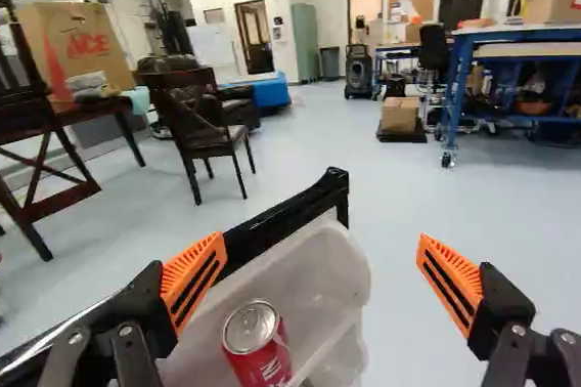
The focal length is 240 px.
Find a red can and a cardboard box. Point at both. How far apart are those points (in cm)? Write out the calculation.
Red can: at (256, 348), depth ≈ 21.4 cm
Cardboard box: at (399, 112), depth ≈ 270.8 cm
Offset in the image plane ≈ 129.1 cm
Depth offset = 270.8 - 21.4 = 249.4 cm
Total distance = √(offset in the image plane² + depth offset²) = √(129.1² + 249.4²) = 280.8 cm
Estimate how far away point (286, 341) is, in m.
0.249
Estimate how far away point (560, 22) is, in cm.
140.1
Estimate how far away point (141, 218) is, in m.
1.717
